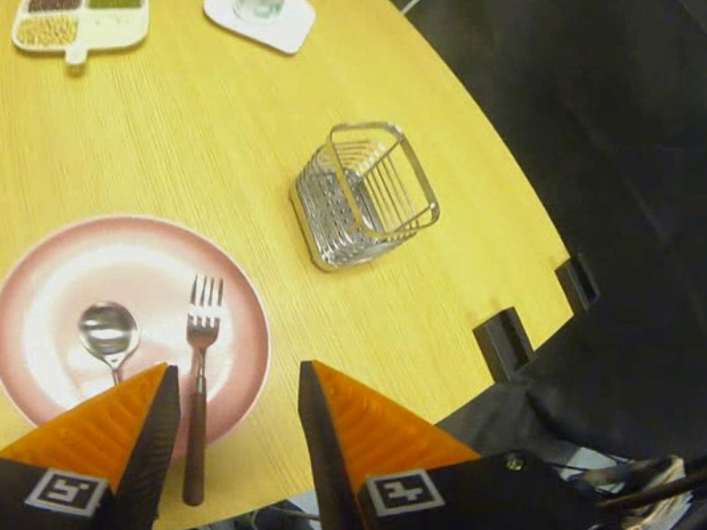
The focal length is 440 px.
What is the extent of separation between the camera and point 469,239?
448 millimetres

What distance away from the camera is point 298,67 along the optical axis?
1.373ft

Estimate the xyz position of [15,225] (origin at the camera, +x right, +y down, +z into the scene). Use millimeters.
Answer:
(-247, -25, 251)

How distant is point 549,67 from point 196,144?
63.4 centimetres

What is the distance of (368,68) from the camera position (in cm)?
46.8

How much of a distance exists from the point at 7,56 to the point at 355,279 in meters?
0.414

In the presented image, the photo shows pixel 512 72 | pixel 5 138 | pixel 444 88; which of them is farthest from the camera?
pixel 512 72

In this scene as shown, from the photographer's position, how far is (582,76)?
61.7 centimetres

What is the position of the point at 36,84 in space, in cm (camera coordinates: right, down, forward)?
(-27.9, -18.2, 28.1)

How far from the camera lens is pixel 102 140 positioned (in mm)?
301

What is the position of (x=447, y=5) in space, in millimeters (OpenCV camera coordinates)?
(214, -543, 682)

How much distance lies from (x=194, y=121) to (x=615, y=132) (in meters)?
0.675

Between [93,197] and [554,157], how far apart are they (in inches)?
28.37

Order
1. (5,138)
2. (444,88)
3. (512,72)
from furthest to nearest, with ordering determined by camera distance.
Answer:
1. (512,72)
2. (444,88)
3. (5,138)

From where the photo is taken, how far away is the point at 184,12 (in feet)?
1.243

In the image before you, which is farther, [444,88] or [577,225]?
[577,225]

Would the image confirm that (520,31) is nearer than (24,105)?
No

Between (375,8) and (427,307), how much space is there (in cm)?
47.4

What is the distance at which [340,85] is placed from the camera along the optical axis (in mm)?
436

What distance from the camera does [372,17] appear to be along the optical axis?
0.512m

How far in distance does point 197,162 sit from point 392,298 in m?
0.215

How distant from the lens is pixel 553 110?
0.670 metres
